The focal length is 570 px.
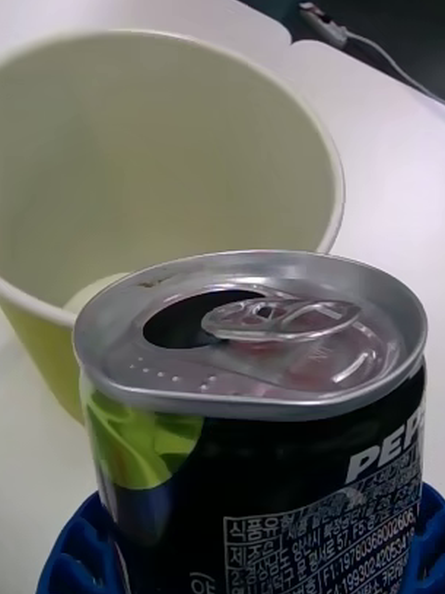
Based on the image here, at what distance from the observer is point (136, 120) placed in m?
0.39

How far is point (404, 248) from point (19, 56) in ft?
1.33

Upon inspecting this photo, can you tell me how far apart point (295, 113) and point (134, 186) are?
146 mm

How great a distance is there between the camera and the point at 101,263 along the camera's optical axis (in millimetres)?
492

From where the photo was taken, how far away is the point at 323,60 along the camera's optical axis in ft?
2.39

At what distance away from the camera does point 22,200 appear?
37.5cm

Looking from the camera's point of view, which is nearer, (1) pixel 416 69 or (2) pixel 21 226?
(2) pixel 21 226

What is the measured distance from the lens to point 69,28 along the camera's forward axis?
0.69 metres

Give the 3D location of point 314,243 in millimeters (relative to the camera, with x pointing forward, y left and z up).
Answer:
(302, -49, 29)

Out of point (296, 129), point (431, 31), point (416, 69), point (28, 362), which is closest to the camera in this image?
point (296, 129)

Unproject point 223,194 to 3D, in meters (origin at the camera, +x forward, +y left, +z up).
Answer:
(0.417, -0.002, 0.074)

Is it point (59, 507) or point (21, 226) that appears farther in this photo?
point (59, 507)

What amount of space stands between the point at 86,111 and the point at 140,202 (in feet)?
0.29

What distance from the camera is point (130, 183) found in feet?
1.41

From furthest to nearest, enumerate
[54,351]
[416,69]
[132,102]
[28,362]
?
[416,69]
[28,362]
[132,102]
[54,351]

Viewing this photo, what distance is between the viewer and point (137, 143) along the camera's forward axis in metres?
0.40

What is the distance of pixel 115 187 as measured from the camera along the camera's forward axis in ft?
1.41

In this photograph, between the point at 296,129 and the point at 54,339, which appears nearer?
the point at 54,339

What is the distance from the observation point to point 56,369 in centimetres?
34.0

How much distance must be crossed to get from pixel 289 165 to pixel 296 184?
1.4 centimetres

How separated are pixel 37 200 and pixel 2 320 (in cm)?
13.8

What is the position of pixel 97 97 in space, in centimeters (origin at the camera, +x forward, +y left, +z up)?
(36.7, 7.8, 12.6)

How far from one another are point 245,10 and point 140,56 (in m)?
0.48
